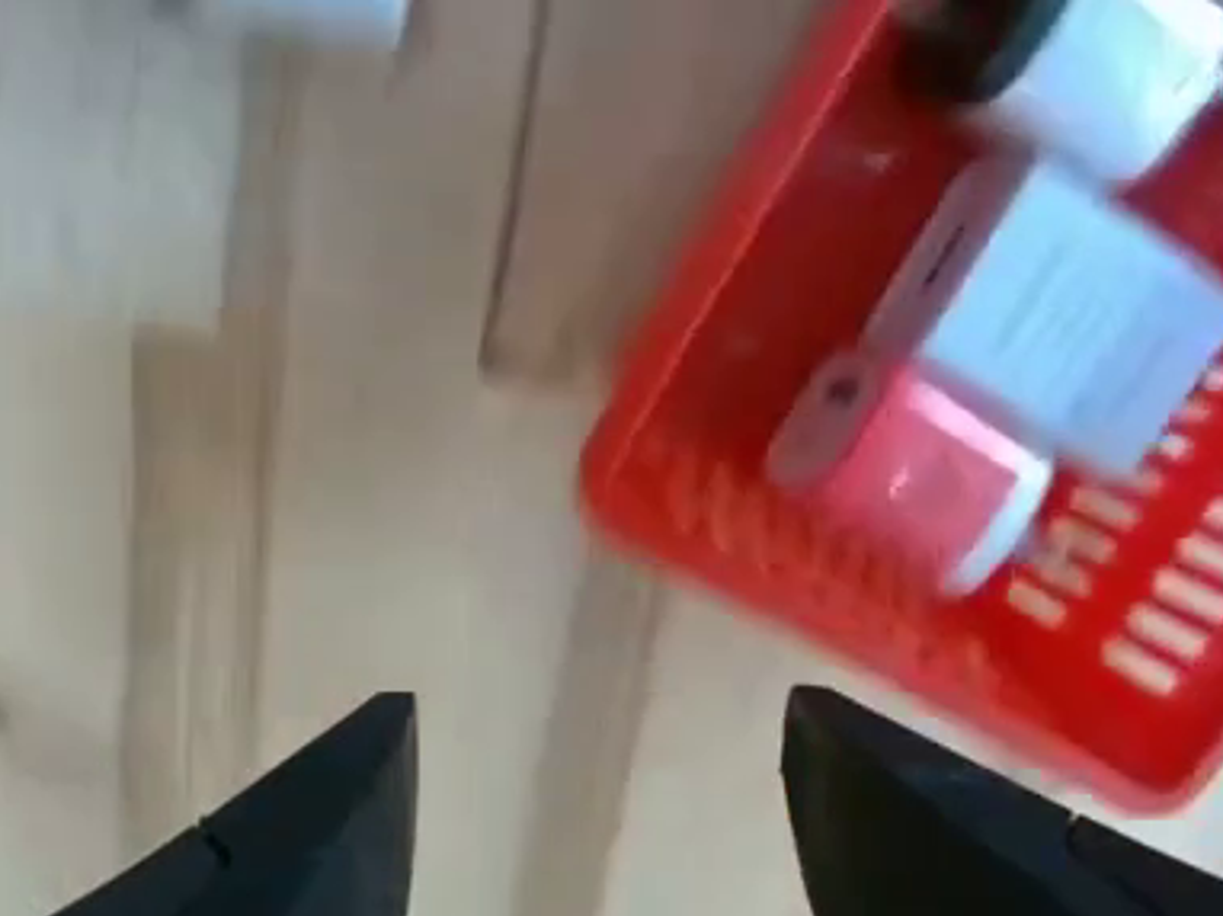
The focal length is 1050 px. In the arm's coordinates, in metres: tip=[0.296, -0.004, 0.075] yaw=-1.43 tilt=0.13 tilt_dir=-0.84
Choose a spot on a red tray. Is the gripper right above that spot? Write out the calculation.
Red tray: at (1122, 651)
Going straight down, the gripper lands at: (530, 530)
Gap right in the image ≈ 0.091 m
Gap up in the image ≈ -0.012 m
Image right, in the arm's axes = (cos(yaw), sin(yaw)) = (cos(-1.43), sin(-1.43)) = (0.140, -0.990)
Image up, in the arm's axes = (-sin(yaw), cos(yaw)) = (0.990, 0.140)
Move = gap right · image right + gap up · image up = 0.091 · (0.140, -0.990) + (-0.012) · (0.990, 0.140) = (0.001, -0.092) m
New position = tip + move = (0.296, -0.004) + (0.001, -0.092) = (0.297, -0.096) m
Length of the move = √(0.001² + (-0.092)²) = 0.092 m
Lined up (within 0.02 m)? 0.092 ≥ 0.02, so no
